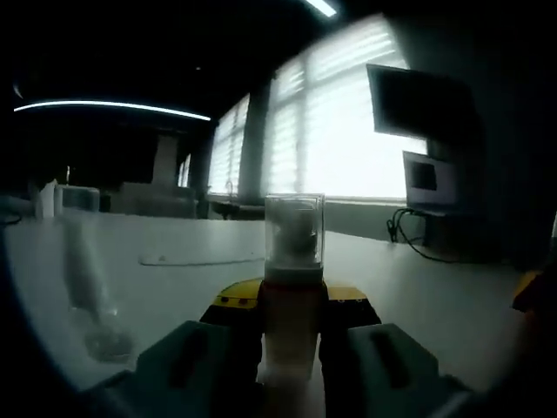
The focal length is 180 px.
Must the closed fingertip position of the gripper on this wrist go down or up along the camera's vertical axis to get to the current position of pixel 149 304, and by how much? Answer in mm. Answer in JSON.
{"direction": "down", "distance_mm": 60}

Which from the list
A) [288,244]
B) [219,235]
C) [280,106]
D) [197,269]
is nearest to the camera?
[288,244]

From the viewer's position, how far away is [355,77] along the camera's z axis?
4.030 ft

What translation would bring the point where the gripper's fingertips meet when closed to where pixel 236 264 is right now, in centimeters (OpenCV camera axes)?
(-8.7, 6.7, 20.3)

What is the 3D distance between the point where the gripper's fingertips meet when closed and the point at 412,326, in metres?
0.16

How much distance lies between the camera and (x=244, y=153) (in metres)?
2.60

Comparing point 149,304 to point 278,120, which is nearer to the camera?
point 149,304

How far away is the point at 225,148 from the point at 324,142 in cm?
222.7

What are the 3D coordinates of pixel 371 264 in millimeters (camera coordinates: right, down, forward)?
(194, 138, 363)

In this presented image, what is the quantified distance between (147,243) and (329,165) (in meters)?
1.35

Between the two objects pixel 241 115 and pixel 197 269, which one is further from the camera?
pixel 241 115

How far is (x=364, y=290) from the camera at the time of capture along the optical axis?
0.771ft

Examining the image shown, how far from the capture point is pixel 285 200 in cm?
8.4

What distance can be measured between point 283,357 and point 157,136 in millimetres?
5001

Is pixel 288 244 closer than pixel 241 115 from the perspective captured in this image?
Yes

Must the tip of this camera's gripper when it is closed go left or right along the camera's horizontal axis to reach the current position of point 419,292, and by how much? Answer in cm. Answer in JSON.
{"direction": "right", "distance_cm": 20.9}

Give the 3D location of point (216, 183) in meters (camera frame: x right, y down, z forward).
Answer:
(-1.261, -0.347, 3.303)

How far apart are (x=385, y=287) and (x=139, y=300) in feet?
1.10

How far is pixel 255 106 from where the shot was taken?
8.263 ft

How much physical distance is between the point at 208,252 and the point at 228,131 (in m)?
3.29

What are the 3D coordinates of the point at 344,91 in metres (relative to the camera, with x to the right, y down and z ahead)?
(0.516, -0.939, 1.327)

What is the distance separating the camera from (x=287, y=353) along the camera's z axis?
8.3 centimetres

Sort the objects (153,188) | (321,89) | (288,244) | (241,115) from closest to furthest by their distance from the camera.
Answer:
1. (288,244)
2. (153,188)
3. (321,89)
4. (241,115)

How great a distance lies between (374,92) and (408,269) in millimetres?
738

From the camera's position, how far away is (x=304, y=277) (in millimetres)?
80

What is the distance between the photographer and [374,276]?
0.29 m

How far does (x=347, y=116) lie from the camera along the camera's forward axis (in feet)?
4.29
